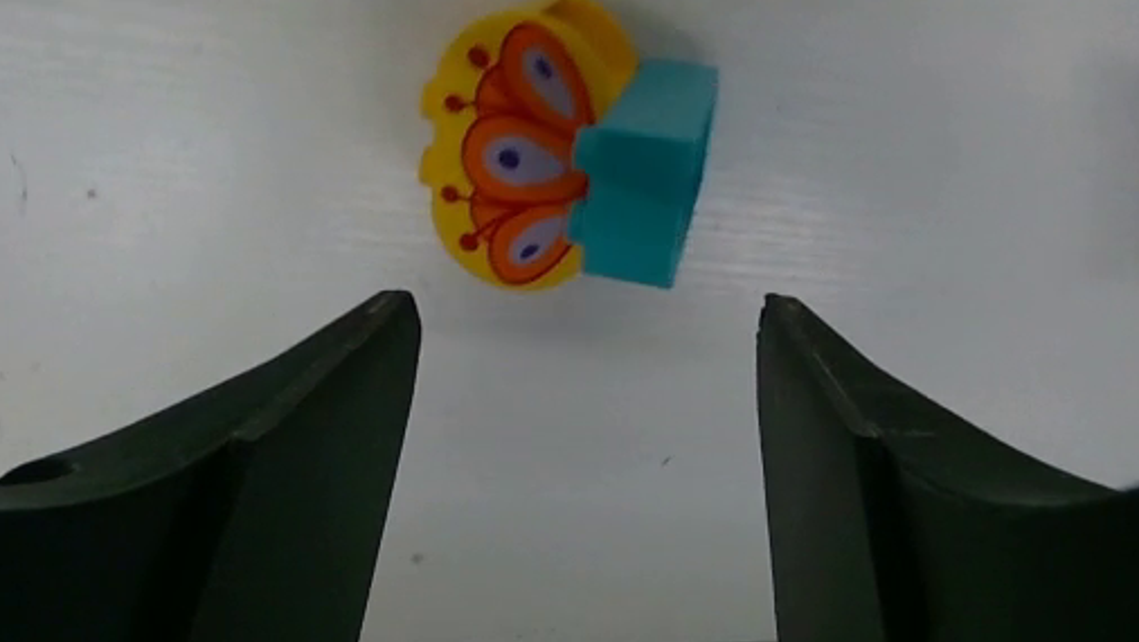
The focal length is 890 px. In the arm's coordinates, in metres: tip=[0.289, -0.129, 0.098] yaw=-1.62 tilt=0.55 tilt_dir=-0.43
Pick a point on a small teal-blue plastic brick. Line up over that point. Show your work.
Small teal-blue plastic brick: at (644, 170)
Where the gripper would land: (527, 213)
Offset right in the image ≈ 0.019 m
Offset up in the image ≈ 0.017 m
Image right, in the arm's axes = (cos(yaw), sin(yaw)) = (cos(-1.62), sin(-1.62)) = (-0.049, -0.999)
Image up, in the arm's axes = (-sin(yaw), cos(yaw)) = (0.999, -0.049)
Move = offset right * image right + offset up * image up = 0.019 * (-0.049, -0.999) + 0.017 * (0.999, -0.049) = (0.016, -0.020) m
Goal = tip + move = (0.289, -0.129) + (0.016, -0.020) = (0.305, -0.149) m
Length of the move = sqrt(0.016^2 + (-0.020)^2) = 0.026 m
Already lined up (within 0.02 m)? 0.026 >= 0.02, so no
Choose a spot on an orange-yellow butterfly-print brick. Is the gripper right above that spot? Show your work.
Orange-yellow butterfly-print brick: at (503, 154)
Where the gripper would land: (527, 213)
Offset right in the image ≈ -0.005 m
Offset up in the image ≈ 0.014 m
Image right, in the arm's axes = (cos(yaw), sin(yaw)) = (cos(-1.62), sin(-1.62)) = (-0.049, -0.999)
Image up, in the arm's axes = (-sin(yaw), cos(yaw)) = (0.999, -0.049)
Move = offset right * image right + offset up * image up = -0.005 * (-0.049, -0.999) + 0.014 * (0.999, -0.049) = (0.014, 0.004) m
Goal = tip + move = (0.289, -0.129) + (0.014, 0.004) = (0.303, -0.125) m
Length of the move = sqrt(0.014^2 + 0.004^2) = 0.015 m
Lined up (within 0.02 m)? 0.015 < 0.02, so yes
